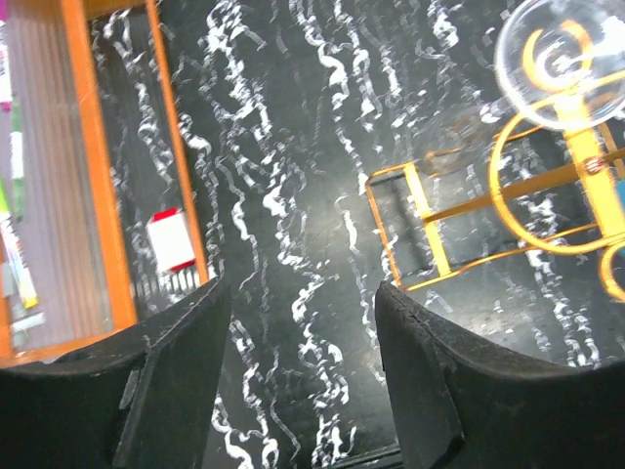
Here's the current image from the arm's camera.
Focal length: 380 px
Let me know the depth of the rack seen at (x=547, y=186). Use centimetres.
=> 22.6 cm.
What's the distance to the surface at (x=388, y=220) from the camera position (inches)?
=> 20.6 in.
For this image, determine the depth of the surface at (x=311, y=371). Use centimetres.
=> 50.8 cm.
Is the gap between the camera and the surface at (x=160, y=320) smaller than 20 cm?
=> Yes.
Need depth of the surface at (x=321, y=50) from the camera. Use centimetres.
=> 54.8 cm.
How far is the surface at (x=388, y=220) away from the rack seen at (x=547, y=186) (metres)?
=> 0.298 m.
